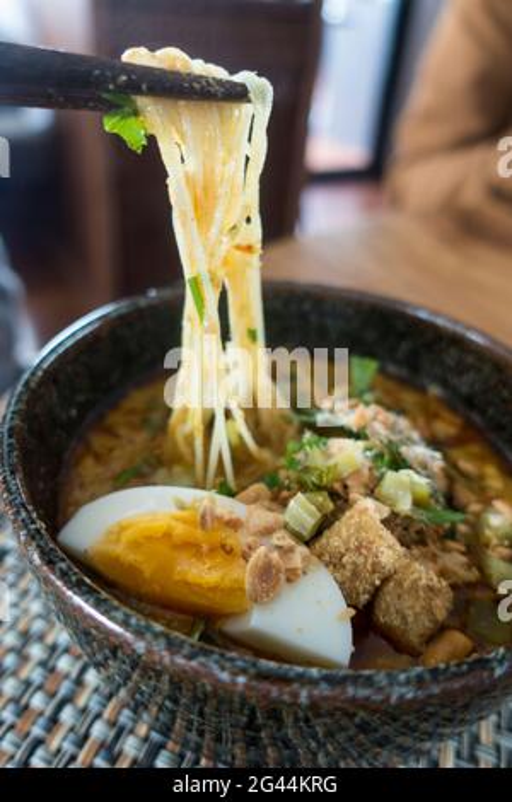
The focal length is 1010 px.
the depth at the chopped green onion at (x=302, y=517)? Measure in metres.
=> about 0.204 m
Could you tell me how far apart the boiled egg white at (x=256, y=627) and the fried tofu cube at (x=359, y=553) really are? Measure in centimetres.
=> about 2.6 cm
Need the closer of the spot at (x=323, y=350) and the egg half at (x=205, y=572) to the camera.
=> the egg half at (x=205, y=572)
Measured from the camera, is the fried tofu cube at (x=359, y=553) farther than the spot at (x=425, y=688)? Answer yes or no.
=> yes
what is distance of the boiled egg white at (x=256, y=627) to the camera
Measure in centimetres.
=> about 18.6 cm
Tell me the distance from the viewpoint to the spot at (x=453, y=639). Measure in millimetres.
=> about 195 mm
